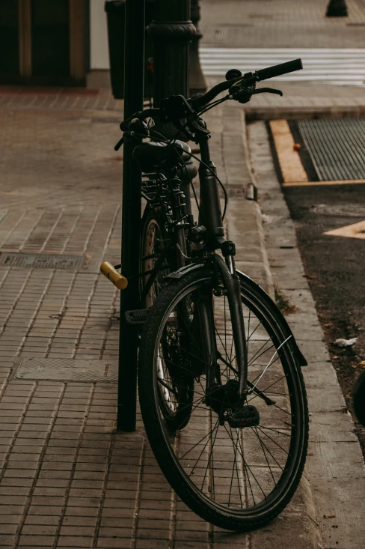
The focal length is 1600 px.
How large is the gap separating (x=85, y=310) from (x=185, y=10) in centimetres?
185

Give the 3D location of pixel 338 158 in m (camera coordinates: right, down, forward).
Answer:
(1.75, -1.30, 18.03)

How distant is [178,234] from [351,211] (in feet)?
29.1

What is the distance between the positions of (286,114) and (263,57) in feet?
29.2

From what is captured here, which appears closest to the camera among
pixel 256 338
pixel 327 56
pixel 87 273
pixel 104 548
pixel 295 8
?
pixel 104 548

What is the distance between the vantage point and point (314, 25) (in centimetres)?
3897

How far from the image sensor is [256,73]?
17.7 feet

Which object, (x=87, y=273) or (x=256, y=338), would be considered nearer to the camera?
(x=256, y=338)

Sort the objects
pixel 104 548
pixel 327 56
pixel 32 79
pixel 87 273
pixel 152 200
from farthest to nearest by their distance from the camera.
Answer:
pixel 327 56 > pixel 32 79 > pixel 87 273 > pixel 152 200 > pixel 104 548

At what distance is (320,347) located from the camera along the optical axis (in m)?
9.44

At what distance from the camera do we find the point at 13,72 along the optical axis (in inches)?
970

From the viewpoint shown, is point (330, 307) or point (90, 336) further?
point (330, 307)

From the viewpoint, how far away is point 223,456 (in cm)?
630

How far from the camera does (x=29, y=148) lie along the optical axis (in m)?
17.2

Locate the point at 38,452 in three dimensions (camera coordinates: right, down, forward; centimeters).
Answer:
(-56, 69, 626)

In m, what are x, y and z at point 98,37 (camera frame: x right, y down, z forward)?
(-1.21, -3.40, 22.97)

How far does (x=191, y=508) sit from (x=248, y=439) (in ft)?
4.64

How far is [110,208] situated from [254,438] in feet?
22.3

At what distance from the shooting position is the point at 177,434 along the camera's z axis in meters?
6.55

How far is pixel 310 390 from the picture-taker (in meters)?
8.44

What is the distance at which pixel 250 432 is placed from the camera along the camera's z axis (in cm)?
670

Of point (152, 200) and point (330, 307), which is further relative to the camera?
point (330, 307)

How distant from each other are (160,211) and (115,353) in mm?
2044
